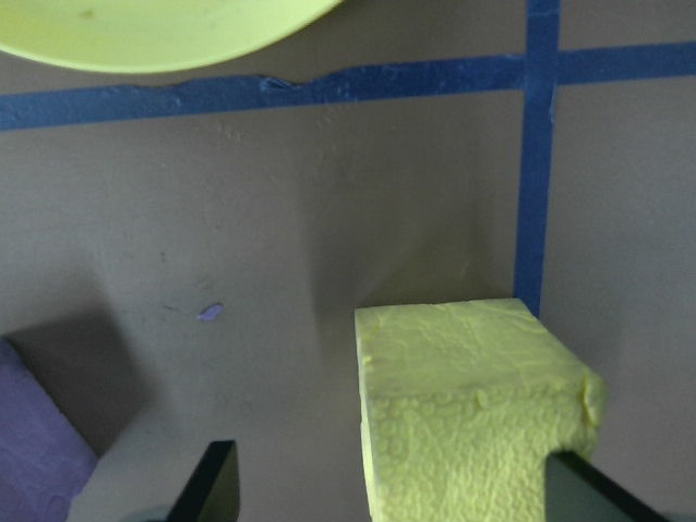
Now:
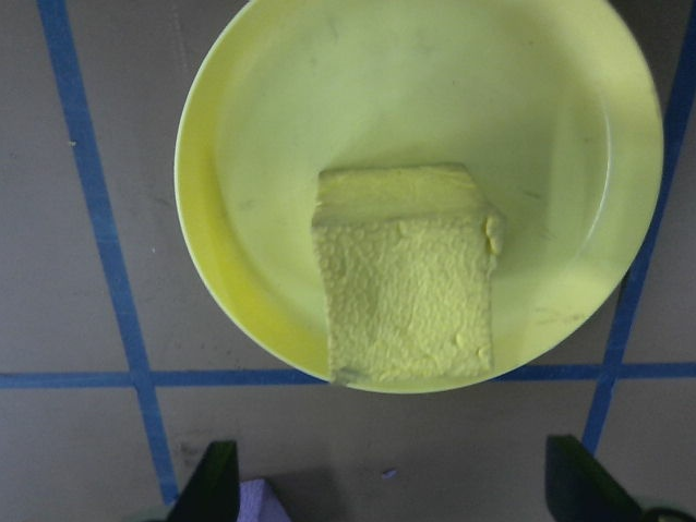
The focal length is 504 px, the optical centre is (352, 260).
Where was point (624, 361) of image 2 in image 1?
[562, 45]
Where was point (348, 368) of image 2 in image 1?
out of view
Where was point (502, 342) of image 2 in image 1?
out of view
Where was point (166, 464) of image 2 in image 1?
out of view
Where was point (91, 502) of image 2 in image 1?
out of view
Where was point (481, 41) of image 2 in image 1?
out of view
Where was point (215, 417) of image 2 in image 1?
out of view
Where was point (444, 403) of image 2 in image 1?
[270, 157]
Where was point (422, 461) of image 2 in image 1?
[259, 284]
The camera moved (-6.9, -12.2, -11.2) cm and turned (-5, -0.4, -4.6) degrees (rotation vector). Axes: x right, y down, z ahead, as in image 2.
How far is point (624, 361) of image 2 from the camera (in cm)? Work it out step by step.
Same point in image 1: (562, 45)
Lens distortion: small
Without the rotation = (562, 45) rotated by (5, 0.4, 4.6) degrees = (594, 9)
Shift in y = 9 - 361 = -352 px
Pixels from centre = 9 - 260 = -251 px
Depth = (focal length * move down - pixels from centre * move ahead) / shift = (504 * (-12.2) - (-251) * (-11.2)) / (-352) = (-6148.8 - 2811.2) / (-352) = -8960 / (-352) = 25.5 cm
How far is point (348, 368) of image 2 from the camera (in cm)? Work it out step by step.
Same point in image 1: out of view, so can't triangulate
Depth ~ 17.2 cm
